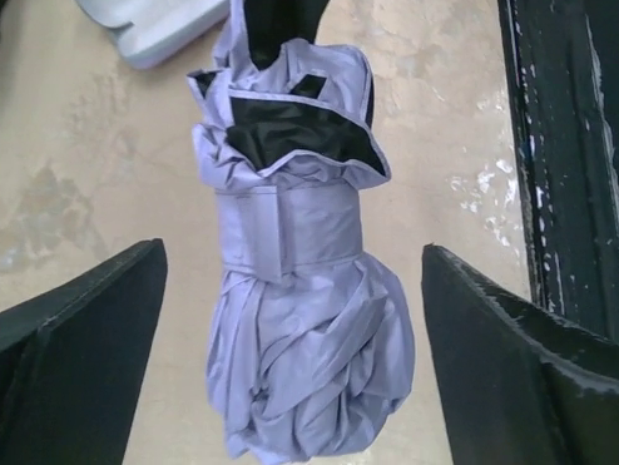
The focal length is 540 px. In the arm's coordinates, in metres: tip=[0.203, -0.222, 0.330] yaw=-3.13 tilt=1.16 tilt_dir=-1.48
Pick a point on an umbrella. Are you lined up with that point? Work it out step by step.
Umbrella: at (310, 370)
Going straight down, the gripper lands at: (311, 269)
Offset right in the picture ≈ 0.000 m
Offset up in the picture ≈ -0.031 m
Picture right, in the arm's axes = (cos(yaw), sin(yaw)) = (cos(-3.13), sin(-3.13)) = (-1.000, -0.012)
Picture up, in the arm's axes = (-sin(yaw), cos(yaw)) = (0.012, -1.000)
Move = offset right · picture right + offset up · picture up = 0.000 · (-1.000, -0.012) + (-0.031) · (0.012, -1.000) = (0.000, 0.031) m
Target = tip + move = (0.203, -0.222) + (0.000, 0.031) = (0.203, -0.191) m
Length of the move = √(0.000² + 0.031²) = 0.031 m
Lined up (within 0.02 m)? 0.031 ≥ 0.02, so no
